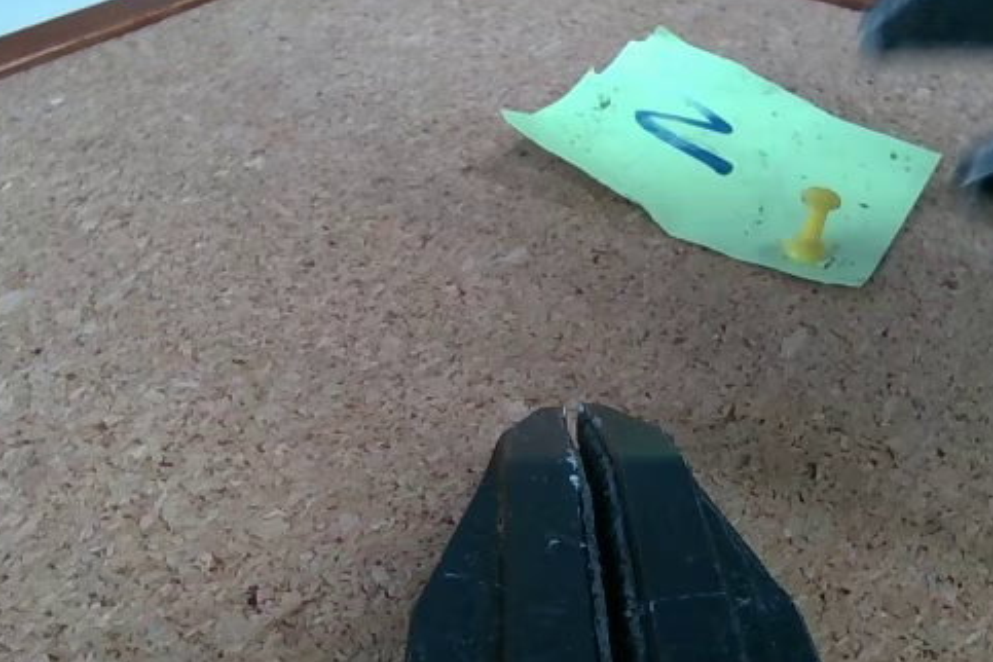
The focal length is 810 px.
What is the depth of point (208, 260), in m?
0.14
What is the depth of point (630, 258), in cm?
14.5
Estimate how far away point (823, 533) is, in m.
0.10
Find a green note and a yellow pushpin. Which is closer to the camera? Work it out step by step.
Green note: pixel (728, 153), depth ≈ 17.0 cm
Yellow pushpin: pixel (811, 223), depth ≈ 14.9 cm
Compare the depths: 14.9 < 17.0
Closer to the camera: yellow pushpin
